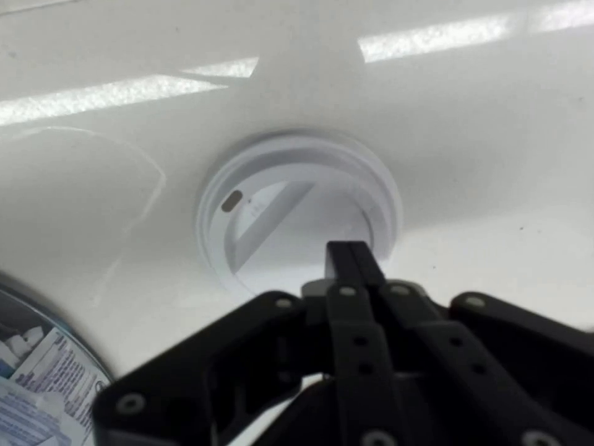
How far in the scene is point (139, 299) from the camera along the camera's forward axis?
8.62 inches

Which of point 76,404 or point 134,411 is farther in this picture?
point 76,404

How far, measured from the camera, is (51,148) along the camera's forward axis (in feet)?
0.59

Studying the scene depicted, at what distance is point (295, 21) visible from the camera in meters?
0.16

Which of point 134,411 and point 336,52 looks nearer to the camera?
point 134,411

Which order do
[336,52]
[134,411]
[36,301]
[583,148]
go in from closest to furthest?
[134,411], [336,52], [583,148], [36,301]

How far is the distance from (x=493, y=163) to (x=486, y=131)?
0.01m

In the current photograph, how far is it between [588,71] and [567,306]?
0.367 feet

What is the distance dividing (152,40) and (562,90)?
0.508 feet

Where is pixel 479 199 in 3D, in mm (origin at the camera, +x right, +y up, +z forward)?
(78, 10, 201)

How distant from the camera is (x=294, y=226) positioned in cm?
19.9

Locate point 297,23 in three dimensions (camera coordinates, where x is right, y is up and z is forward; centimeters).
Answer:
(0.0, 7.2, 16.5)

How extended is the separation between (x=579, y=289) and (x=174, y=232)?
191 millimetres

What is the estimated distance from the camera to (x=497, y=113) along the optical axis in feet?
0.60

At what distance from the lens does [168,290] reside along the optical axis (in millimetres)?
217

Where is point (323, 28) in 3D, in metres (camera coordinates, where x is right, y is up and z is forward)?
(0.010, 0.070, 0.166)

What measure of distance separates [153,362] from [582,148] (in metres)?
0.18

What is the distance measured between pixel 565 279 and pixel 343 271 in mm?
136

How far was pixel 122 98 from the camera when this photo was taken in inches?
6.84

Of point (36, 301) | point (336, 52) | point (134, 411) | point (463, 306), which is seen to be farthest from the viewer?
point (36, 301)

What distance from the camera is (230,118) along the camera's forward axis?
180mm

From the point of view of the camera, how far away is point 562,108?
0.18 m
